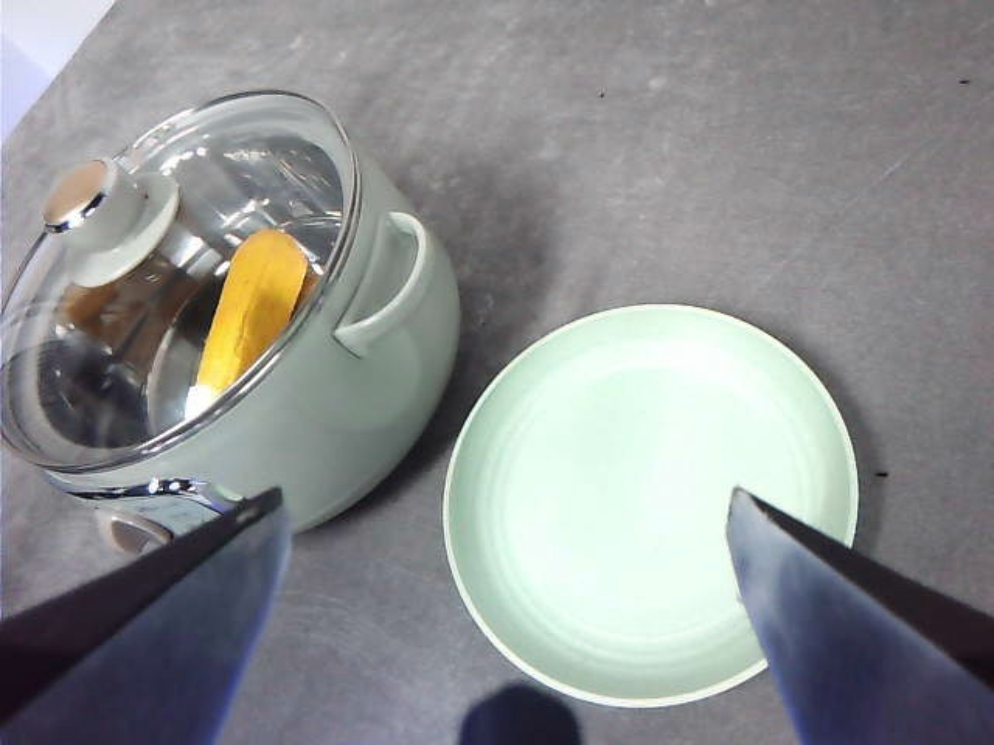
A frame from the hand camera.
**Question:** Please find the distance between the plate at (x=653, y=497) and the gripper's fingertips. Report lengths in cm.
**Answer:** 23.6 cm.

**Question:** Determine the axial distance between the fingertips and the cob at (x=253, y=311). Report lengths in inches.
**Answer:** 11.3 in.

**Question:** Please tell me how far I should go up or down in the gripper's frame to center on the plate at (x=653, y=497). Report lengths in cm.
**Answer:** Down by 11.6 cm.

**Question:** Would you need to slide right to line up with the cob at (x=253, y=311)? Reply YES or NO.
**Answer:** NO.

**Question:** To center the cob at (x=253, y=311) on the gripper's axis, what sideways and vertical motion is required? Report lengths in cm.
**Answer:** Left by 15.2 cm, down by 4.6 cm.

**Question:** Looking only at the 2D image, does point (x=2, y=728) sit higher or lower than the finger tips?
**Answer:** Lower.

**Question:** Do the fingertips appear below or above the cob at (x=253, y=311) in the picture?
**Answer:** Below.

